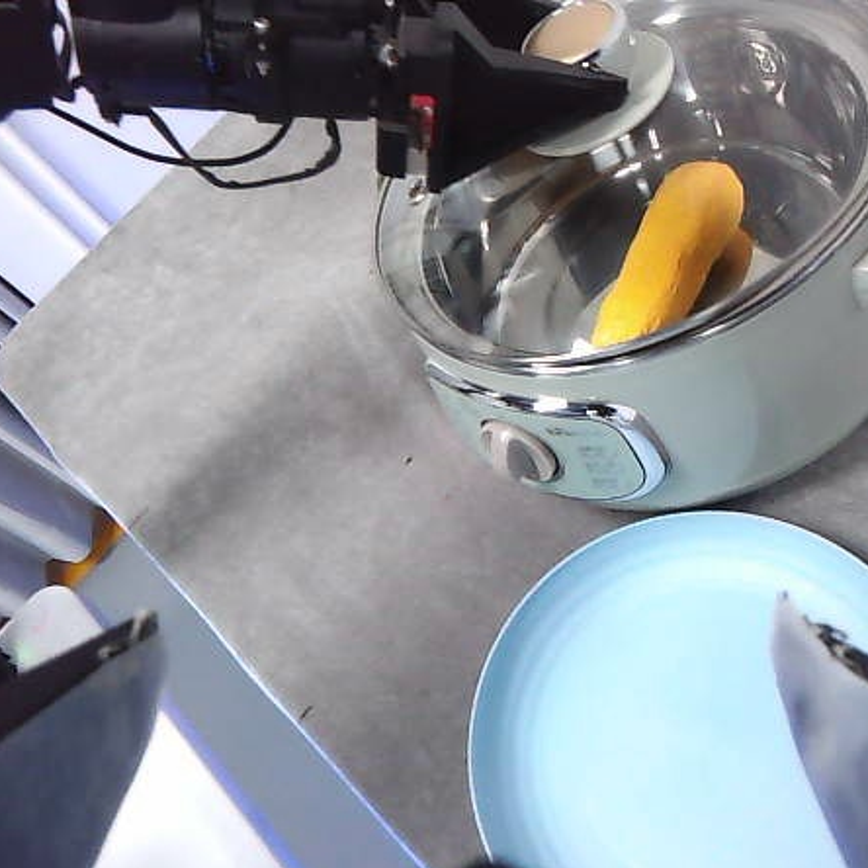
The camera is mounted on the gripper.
So is the corn seen at column 677, row 253 left of the fingers, or right of them?
Confirmed: right.

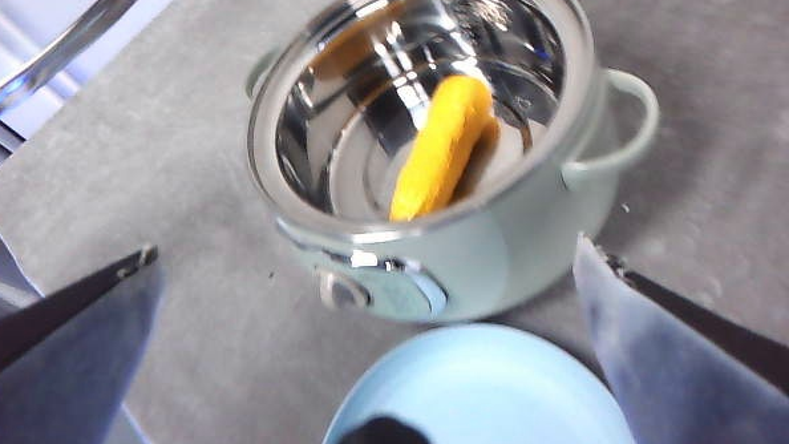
So is the light-blue round plate seen at column 522, row 402 left of the fingers, or right of them?
Confirmed: right.

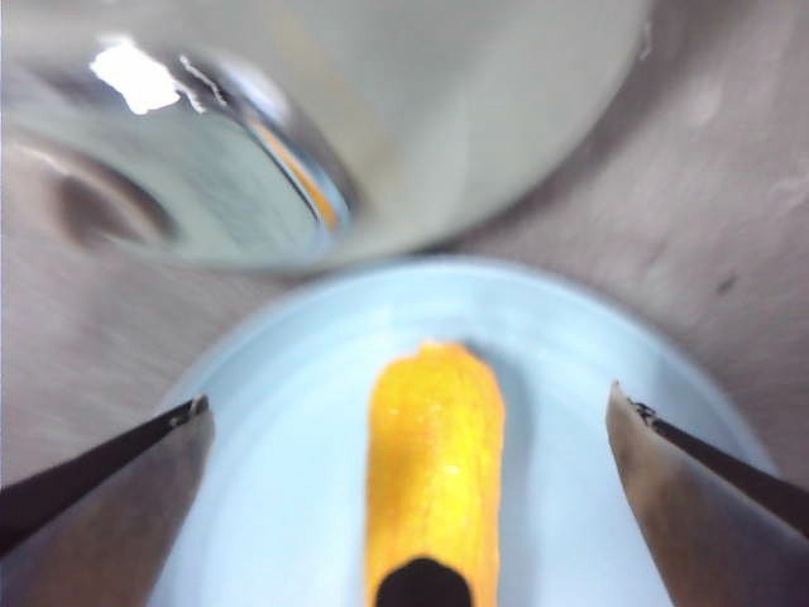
So is the plate seen at column 292, row 431 left of the fingers, or right of them?
Confirmed: left.

